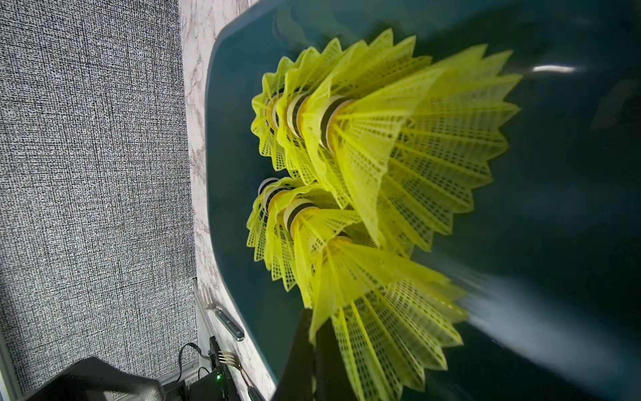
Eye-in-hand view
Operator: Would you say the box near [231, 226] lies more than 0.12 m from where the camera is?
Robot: yes
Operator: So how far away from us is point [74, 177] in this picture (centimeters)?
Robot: ~49.9 cm
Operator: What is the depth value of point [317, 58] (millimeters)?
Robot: ~103 mm
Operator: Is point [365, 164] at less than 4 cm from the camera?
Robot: no
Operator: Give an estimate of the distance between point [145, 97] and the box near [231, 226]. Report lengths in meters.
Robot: ~0.542 m
